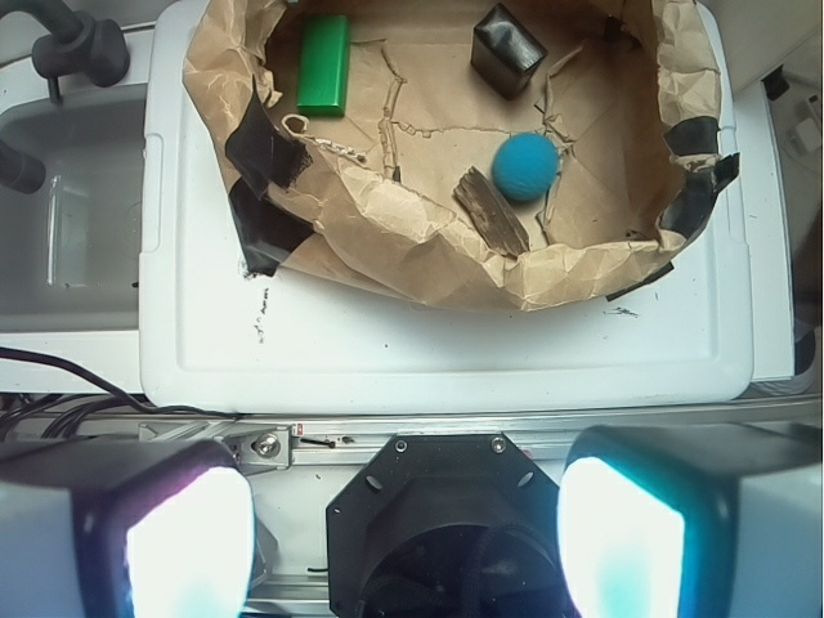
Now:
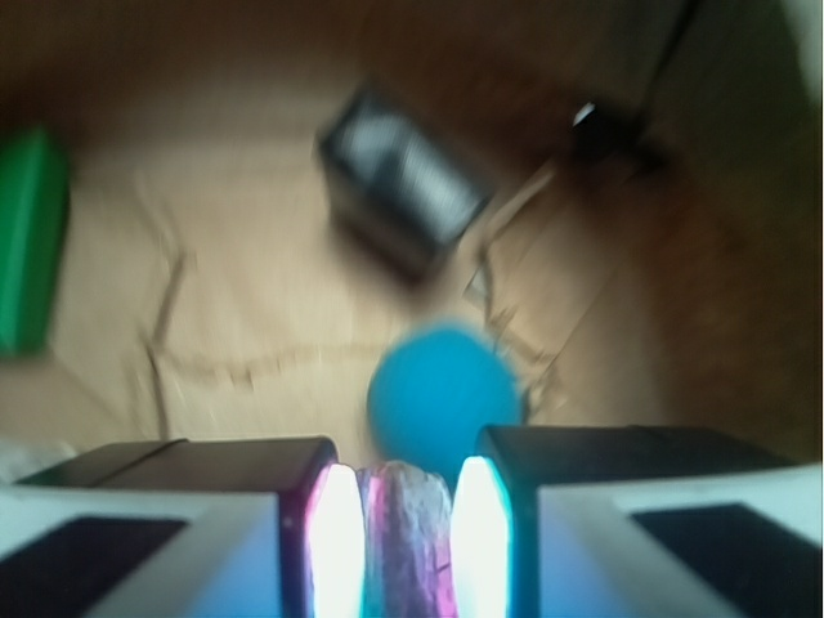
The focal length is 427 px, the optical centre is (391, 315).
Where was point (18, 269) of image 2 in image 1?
[340, 77]
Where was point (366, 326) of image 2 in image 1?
[483, 118]
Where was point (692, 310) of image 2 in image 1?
[648, 123]
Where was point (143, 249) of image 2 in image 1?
[383, 74]
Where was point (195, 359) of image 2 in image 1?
[407, 126]
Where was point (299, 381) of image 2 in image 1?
[451, 140]
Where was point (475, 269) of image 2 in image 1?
[540, 96]
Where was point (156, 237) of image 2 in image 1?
[389, 69]
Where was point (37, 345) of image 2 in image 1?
[342, 113]
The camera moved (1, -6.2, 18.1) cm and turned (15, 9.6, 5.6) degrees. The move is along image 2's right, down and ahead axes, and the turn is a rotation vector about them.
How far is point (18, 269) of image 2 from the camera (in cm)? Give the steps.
In image 1: (340, 77)
Lens distortion: too large to triangulate
Depth by eye: about 10.8 cm
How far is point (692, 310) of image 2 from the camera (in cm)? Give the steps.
In image 1: (648, 123)
Lens distortion: too large to triangulate
Depth by eye: about 13.7 cm
